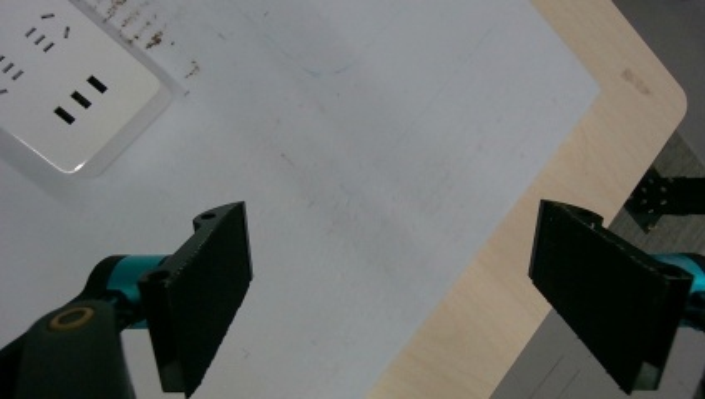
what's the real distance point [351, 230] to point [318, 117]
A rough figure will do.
Roughly 96 mm.
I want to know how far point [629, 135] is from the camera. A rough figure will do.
Roughly 385 mm.
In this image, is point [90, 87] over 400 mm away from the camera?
No.
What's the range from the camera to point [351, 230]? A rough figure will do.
Roughly 299 mm.
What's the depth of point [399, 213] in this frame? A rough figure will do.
Roughly 309 mm.
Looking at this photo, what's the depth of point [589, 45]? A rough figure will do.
Roughly 371 mm.
